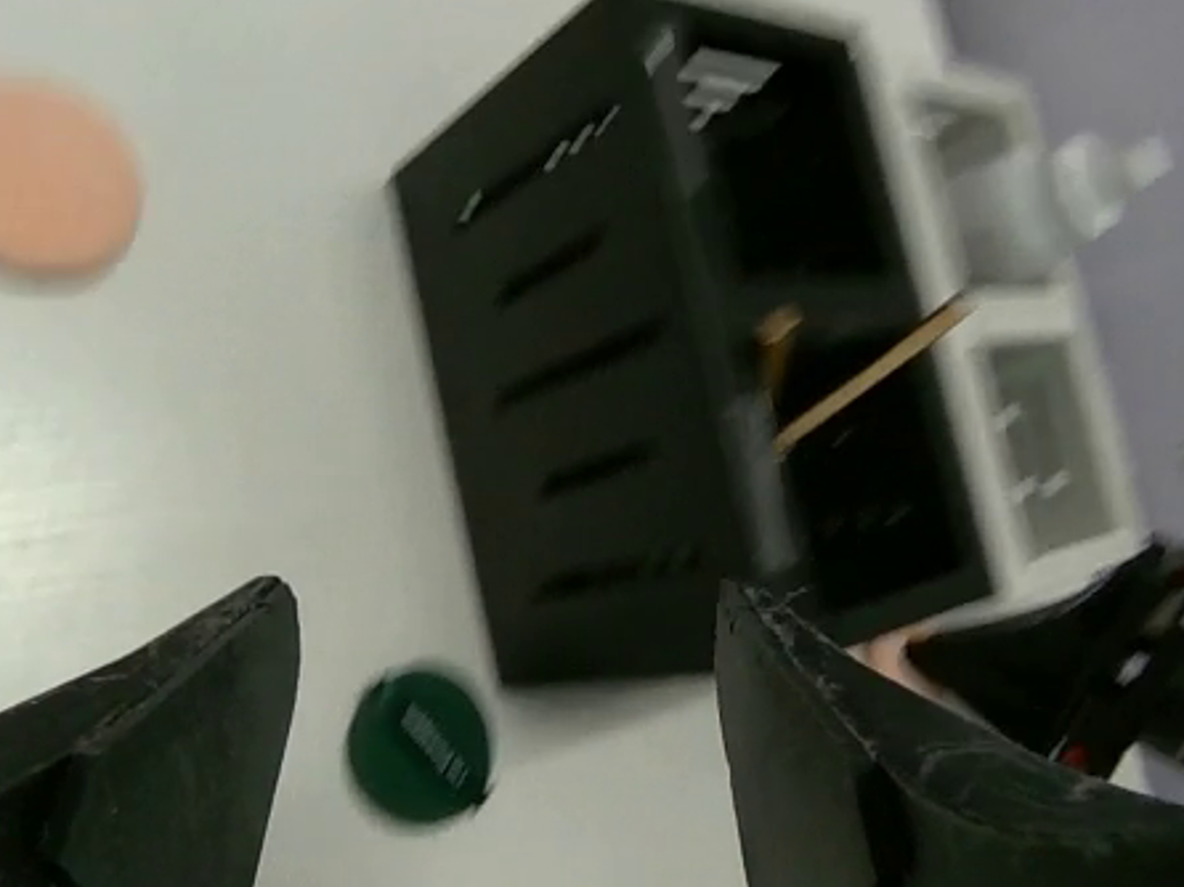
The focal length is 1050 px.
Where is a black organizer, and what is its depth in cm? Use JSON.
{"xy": [670, 176], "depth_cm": 27.4}
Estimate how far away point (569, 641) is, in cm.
32.7
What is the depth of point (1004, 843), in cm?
5.6
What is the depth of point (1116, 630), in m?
0.404
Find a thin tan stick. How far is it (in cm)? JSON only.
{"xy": [951, 314], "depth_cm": 31.4}
